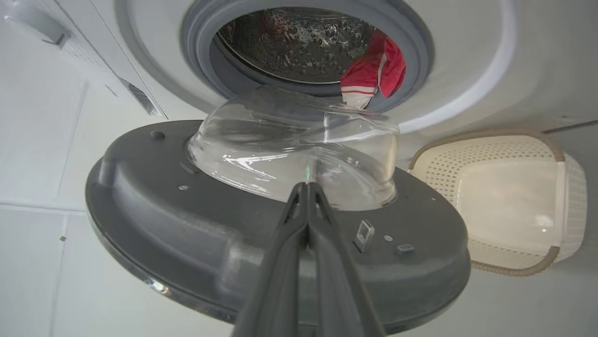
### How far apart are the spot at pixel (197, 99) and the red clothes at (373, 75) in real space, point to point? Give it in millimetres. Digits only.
314

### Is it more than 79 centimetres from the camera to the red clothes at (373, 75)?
no

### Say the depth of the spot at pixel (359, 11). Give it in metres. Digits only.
0.213

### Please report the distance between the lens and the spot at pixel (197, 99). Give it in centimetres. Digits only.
42.3

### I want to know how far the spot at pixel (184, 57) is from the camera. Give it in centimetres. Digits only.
31.7

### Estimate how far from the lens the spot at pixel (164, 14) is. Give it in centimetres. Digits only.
25.0

